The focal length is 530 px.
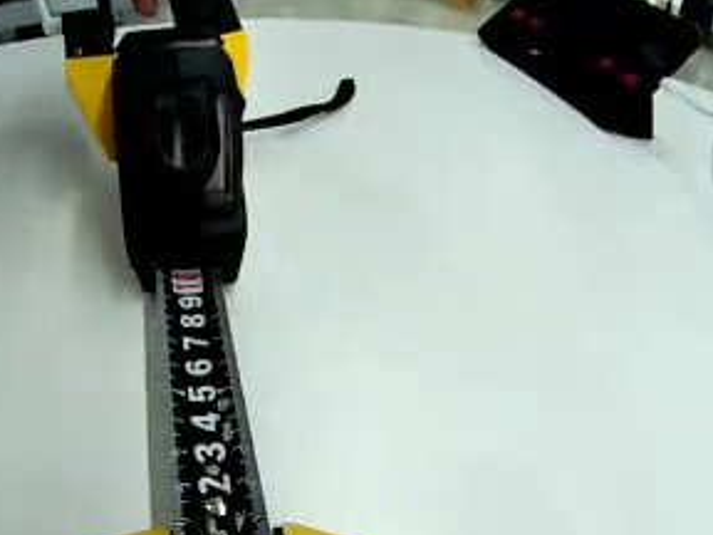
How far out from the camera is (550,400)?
7.38 inches

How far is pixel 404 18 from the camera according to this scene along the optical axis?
327.7 cm

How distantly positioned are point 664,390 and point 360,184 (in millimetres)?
182

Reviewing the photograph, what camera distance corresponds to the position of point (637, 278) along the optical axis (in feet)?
0.852

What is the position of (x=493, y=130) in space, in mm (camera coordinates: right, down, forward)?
(102, -97, 362)

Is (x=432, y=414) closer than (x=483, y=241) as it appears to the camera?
Yes

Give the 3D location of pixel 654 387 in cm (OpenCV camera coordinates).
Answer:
(13.6, 5.1, 20.2)

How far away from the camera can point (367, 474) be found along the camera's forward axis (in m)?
0.152

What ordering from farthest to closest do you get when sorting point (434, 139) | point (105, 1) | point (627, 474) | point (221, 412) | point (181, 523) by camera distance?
point (434, 139) → point (105, 1) → point (627, 474) → point (221, 412) → point (181, 523)

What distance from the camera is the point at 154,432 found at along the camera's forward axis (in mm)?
146

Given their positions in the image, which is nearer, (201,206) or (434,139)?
(201,206)

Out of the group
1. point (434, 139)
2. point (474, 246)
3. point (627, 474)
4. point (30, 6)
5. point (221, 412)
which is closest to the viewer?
point (221, 412)

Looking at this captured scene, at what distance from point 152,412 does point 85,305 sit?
56 millimetres

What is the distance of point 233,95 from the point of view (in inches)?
6.72

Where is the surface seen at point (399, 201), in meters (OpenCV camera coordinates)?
(0.023, -0.033, 0.265)

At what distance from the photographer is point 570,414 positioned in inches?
7.21

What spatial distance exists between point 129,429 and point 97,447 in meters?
0.012

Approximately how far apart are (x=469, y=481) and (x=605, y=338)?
0.106 meters

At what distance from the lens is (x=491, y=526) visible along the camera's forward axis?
145mm

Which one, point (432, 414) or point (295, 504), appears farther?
point (432, 414)

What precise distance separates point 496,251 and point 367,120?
0.440 ft

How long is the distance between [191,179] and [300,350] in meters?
0.070

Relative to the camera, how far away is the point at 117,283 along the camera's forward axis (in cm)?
18.9
